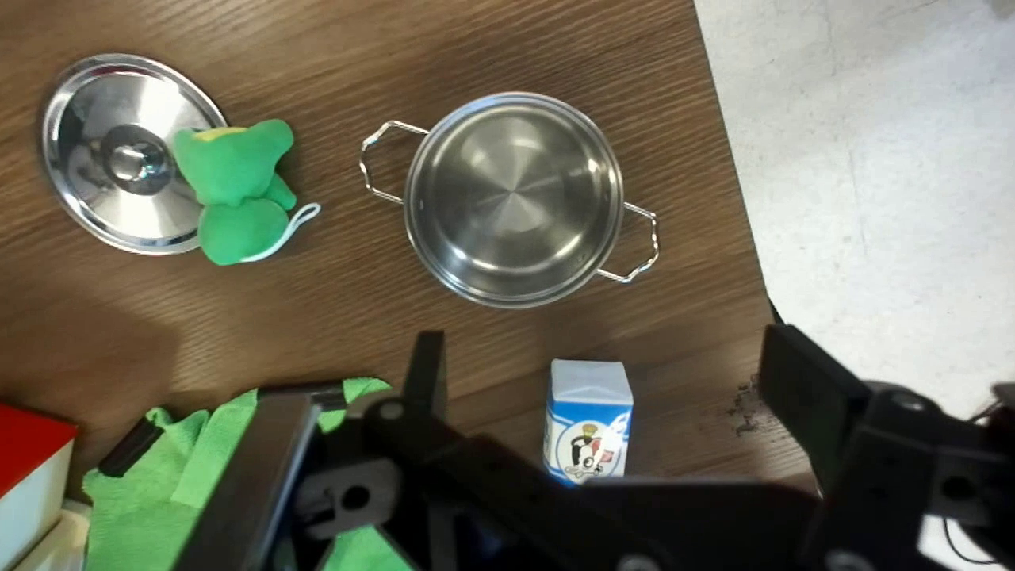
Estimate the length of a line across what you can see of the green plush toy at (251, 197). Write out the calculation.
Real size: about 6.1 cm
Edges: (231, 127), (268, 255)
Size in the image = sqrt((268 - 231)^2 + (255 - 127)^2) = 133 px
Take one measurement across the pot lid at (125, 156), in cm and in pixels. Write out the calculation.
Real size: about 9.9 cm
Edges: (105, 242), (148, 59)
Size in the image = sqrt((148 - 105)^2 + (242 - 59)^2) = 188 px
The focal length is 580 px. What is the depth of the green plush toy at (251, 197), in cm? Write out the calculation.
Distance = focal length * real size / size in the image = 580 * 6.1 / 133 = 26.6 cm
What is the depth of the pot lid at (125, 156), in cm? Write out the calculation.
Distance = focal length * real size / size in the image = 580 * 9.9 / 188 = 30.5 cm
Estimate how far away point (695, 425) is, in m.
0.352
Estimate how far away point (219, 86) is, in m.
0.284
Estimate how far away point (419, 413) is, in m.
0.113
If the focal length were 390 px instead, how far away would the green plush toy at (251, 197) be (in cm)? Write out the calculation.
Distance = focal length * real size / size in the image = 390 * 6.1 / 133 = 17.9 cm
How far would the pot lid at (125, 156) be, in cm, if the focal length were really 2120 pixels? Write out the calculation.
Distance = focal length * real size / size in the image = 2120 * 9.9 / 188 = 111.6 cm
